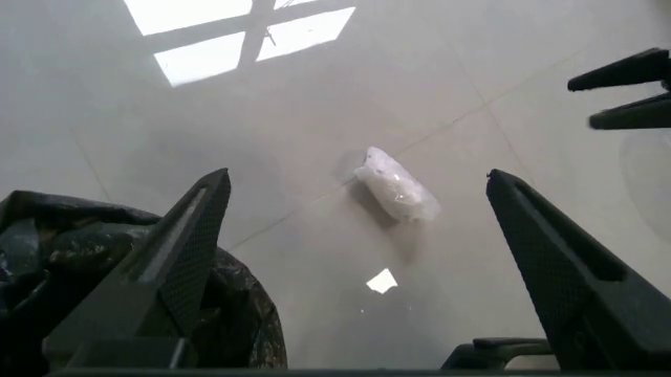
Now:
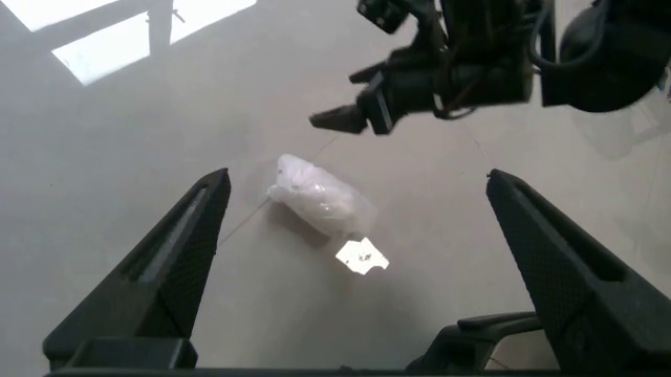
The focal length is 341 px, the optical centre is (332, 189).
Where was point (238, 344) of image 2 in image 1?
[311, 284]
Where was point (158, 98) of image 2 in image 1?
[290, 89]
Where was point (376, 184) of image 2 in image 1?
[440, 190]
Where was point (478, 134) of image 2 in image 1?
[536, 169]
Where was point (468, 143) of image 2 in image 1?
[525, 175]
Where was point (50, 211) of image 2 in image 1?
[205, 151]
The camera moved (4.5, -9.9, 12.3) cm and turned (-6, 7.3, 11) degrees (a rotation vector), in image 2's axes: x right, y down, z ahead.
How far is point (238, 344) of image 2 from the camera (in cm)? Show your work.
Same point in image 1: (311, 284)
Lens distortion: small
With the camera's turn undone = (311, 284) rotated by (6, -7.3, -11) degrees = (283, 254)
Parallax in y = 254 - 344 = -90 px
Pixels from centre = 254 - 189 = 65 px
Depth = (focal length * move down - pixels from centre * move ahead) / parallax = (341 * (-9.9) - 65 * 12.3) / (-90) = (-3375.9 - 799.5) / (-90) = -4175.4 / (-90) = 46.4 cm
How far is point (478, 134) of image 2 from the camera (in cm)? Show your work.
Same point in image 1: (536, 169)
Lens distortion: small
With the camera's turn undone = (536, 169) rotated by (6, -7.3, -11) degrees = (474, 102)
Parallax in y = 102 - 134 = -32 px
Pixels from centre = 102 - 189 = -87 px
Depth = (focal length * move down - pixels from centre * move ahead) / parallax = (341 * (-9.9) - (-87) * 12.3) / (-32) = (-3375.9 - (-1070.1)) / (-32) = -2305.8 / (-32) = 72.1 cm
